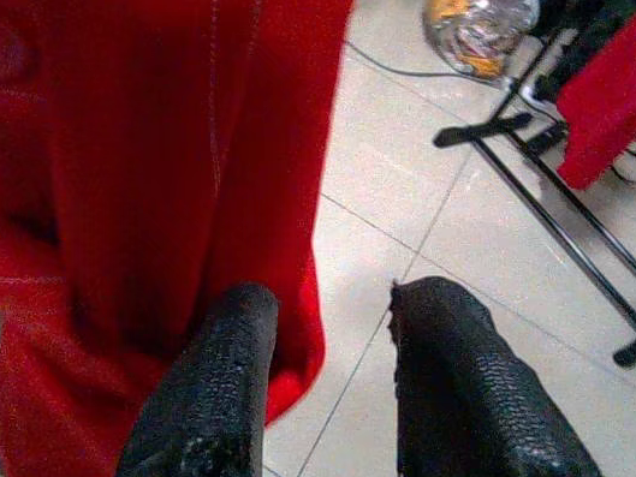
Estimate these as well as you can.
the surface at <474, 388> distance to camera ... 2.6 inches
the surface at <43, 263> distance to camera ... 3.6 inches
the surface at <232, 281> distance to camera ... 4.1 inches
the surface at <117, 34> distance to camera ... 2.7 inches
